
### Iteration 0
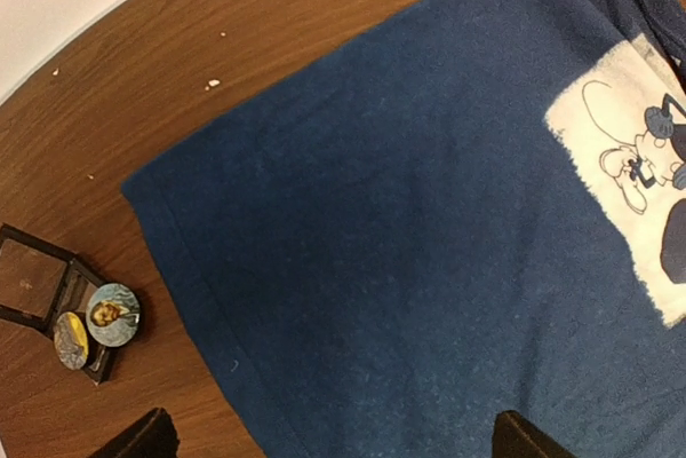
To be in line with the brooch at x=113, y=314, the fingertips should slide 15.0 centimetres to the left.

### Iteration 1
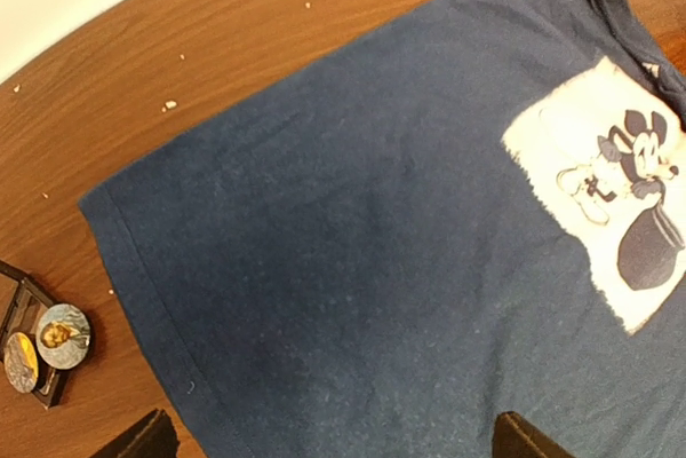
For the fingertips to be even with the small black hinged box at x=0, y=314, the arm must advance 10.5 centimetres.
